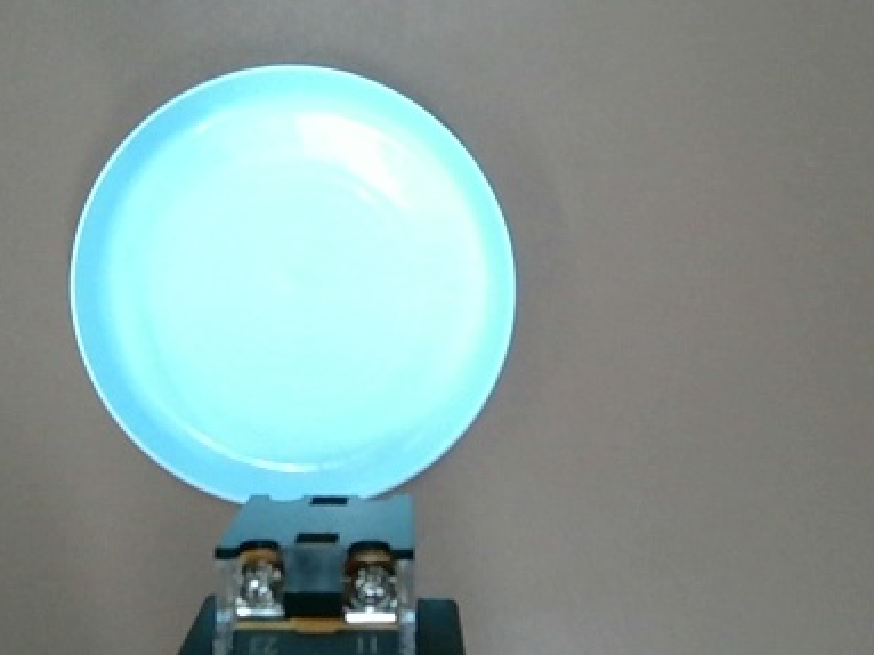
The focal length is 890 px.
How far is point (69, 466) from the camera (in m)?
0.393
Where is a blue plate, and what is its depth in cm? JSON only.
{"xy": [290, 277], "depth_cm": 38.6}
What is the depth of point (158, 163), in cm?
37.7
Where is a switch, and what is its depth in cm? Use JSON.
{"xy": [313, 617], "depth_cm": 12.6}
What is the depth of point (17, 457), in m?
0.392
